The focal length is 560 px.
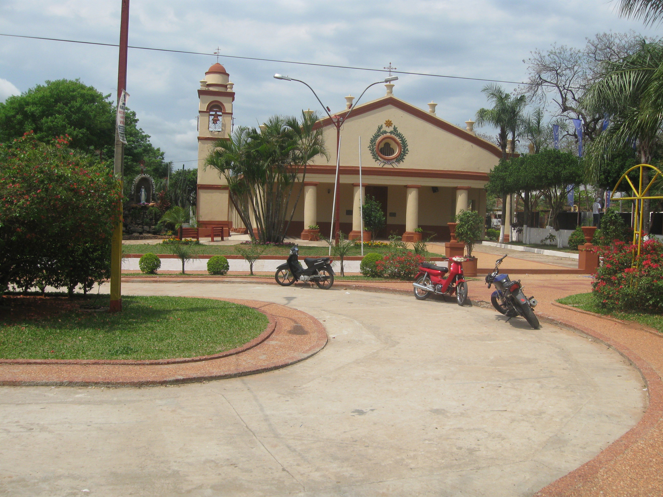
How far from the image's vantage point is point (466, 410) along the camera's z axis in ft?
17.8

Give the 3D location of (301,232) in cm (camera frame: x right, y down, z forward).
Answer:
(-186, -100, 3484)

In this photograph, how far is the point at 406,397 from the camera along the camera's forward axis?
5.80 m

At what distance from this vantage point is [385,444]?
178 inches

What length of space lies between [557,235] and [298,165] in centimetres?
1716

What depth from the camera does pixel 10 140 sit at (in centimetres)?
3975

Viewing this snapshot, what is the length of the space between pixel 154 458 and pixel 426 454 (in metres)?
2.07

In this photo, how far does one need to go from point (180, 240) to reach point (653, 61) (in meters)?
21.7

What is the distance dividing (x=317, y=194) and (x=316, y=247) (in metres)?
9.52

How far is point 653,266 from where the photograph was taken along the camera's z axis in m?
9.98

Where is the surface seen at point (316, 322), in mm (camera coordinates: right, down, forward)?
(-247, 1261, 9477)

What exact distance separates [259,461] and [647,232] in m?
22.4

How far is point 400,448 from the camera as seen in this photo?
14.6ft

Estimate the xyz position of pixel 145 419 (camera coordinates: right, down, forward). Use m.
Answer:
(-1.65, 1.52, 4.93)

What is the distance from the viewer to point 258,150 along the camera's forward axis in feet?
80.7

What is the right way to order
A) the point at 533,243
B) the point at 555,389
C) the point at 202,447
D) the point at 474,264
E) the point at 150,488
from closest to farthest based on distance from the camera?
the point at 150,488 < the point at 202,447 < the point at 555,389 < the point at 474,264 < the point at 533,243

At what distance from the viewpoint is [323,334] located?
862 centimetres

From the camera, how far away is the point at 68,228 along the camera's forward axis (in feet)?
26.3

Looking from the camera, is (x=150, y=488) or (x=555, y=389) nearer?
(x=150, y=488)

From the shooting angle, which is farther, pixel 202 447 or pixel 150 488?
pixel 202 447

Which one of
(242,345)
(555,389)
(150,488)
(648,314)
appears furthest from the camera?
(648,314)

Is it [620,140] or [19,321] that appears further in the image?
[620,140]

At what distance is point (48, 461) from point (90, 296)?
731 centimetres
